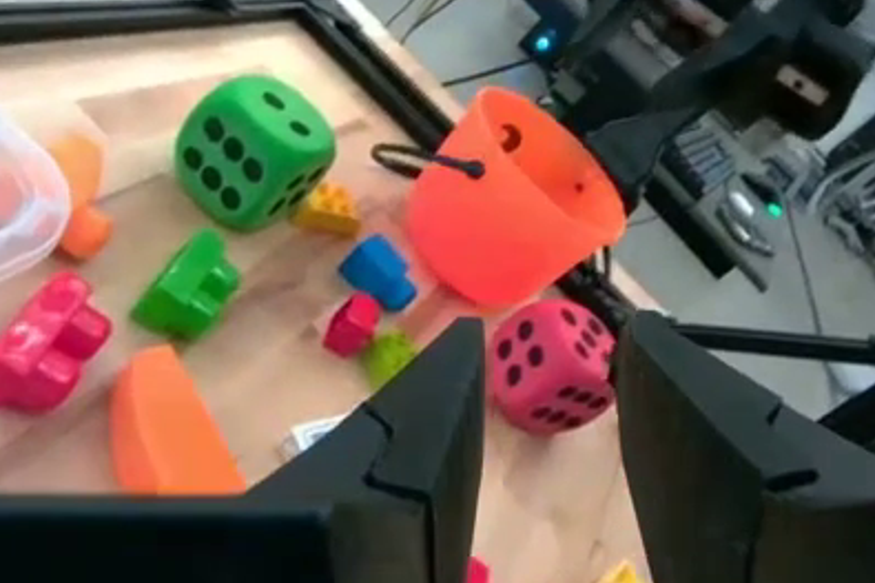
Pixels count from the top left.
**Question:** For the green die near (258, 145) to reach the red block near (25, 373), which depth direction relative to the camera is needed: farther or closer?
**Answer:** Closer.

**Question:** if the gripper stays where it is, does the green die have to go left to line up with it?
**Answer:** No.

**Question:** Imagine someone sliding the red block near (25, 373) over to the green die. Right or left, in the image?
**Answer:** Right.

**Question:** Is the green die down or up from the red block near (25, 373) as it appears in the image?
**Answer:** Up.

